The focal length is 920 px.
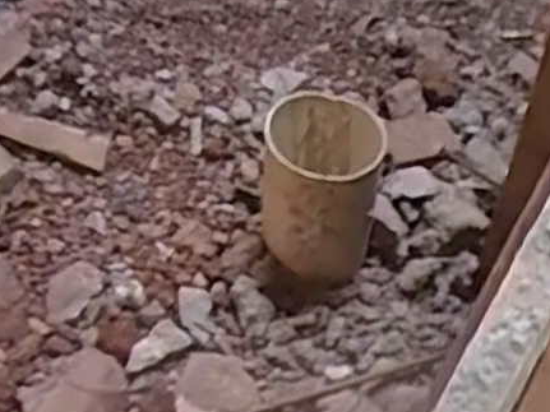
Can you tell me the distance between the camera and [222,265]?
0.736 metres

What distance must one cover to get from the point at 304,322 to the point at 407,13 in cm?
35.0

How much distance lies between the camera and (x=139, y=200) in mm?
787

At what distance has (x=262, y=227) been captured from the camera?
29.92 inches

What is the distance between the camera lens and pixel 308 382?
705 mm

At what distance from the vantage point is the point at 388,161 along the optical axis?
30.76 inches

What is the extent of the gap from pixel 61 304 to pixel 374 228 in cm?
25.7

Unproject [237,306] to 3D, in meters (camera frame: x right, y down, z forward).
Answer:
(-0.029, 0.078, 0.715)

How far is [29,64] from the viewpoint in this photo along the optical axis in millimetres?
846

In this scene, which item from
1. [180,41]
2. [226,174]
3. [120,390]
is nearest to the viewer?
[120,390]

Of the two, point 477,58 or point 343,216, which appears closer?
point 343,216

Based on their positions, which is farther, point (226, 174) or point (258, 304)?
point (226, 174)

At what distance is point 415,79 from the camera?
0.858 m

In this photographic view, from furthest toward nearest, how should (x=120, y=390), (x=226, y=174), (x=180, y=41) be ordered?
(x=180, y=41) → (x=226, y=174) → (x=120, y=390)

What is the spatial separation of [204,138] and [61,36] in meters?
0.183

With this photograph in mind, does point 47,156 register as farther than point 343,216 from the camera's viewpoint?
Yes

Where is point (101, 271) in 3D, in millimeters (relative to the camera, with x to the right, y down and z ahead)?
(-139, 52, 733)

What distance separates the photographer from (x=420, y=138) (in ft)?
2.635

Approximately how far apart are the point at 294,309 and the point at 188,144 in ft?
0.603

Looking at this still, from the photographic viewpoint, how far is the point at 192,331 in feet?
2.346

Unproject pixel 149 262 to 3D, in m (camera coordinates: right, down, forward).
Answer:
(-0.101, 0.045, 0.743)

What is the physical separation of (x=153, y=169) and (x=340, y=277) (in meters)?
0.189

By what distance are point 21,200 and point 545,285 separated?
58.2cm
